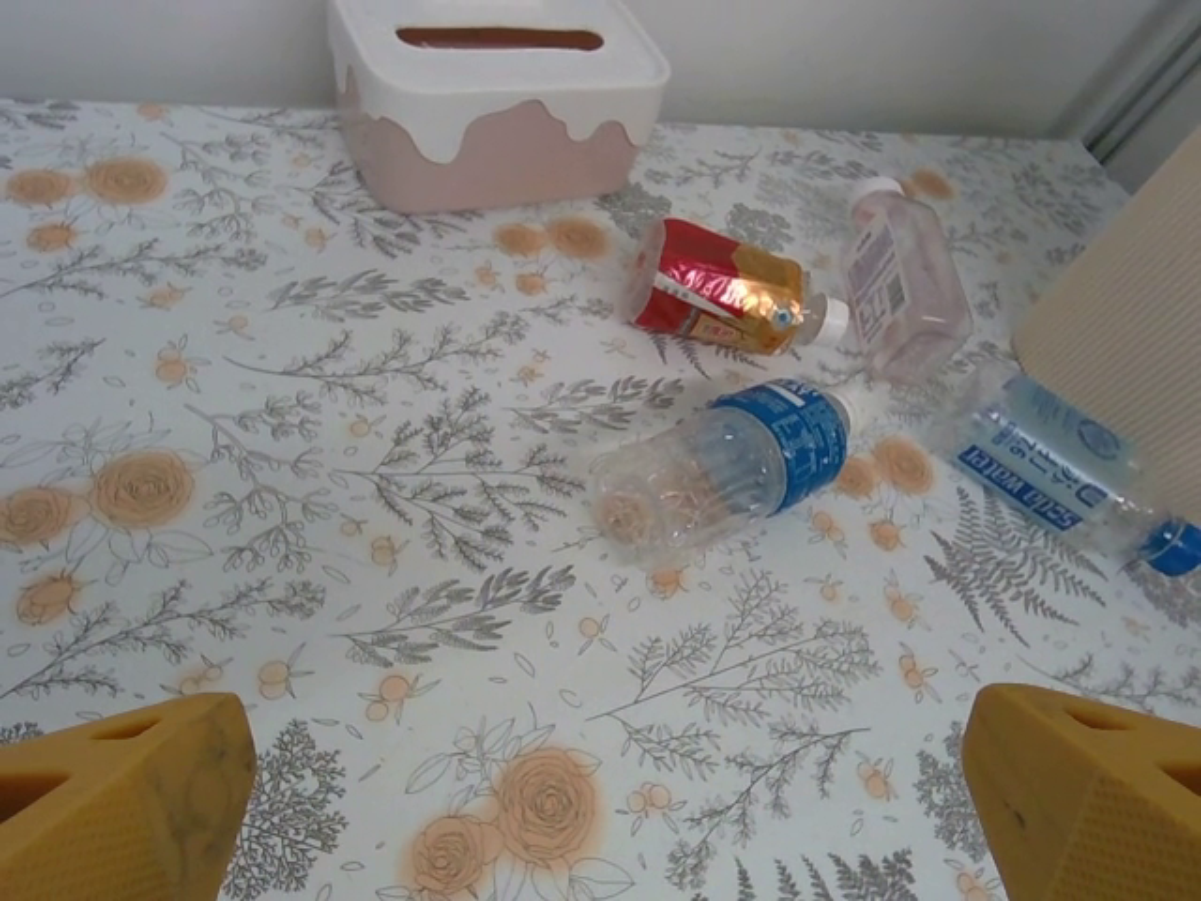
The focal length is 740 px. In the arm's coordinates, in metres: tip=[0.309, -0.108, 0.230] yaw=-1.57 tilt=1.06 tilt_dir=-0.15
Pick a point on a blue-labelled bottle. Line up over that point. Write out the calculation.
Blue-labelled bottle: pixel (723, 470)
Where the gripper would land: (454, 875)
Gap right in the picture: about 0.105 m
Gap up in the picture: about 0.167 m
Picture right, in the arm's axes = (cos(yaw), sin(yaw)) = (cos(-1.57), sin(-1.57)) = (0.001, -1.000)
Picture up, in the arm's axes = (-sin(yaw), cos(yaw)) = (1.000, 0.001)
Move = gap right * picture right + gap up * picture up = 0.105 * (0.001, -1.000) + 0.167 * (1.000, 0.001) = (0.167, -0.105) m
Goal = tip + move = (0.309, -0.108) + (0.167, -0.105) = (0.476, -0.213) m
Distance to move = sqrt(0.167^2 + (-0.105)^2) = 0.197 m
Lined up before the move (within 0.02 m)? 0.197 >= 0.02, so no
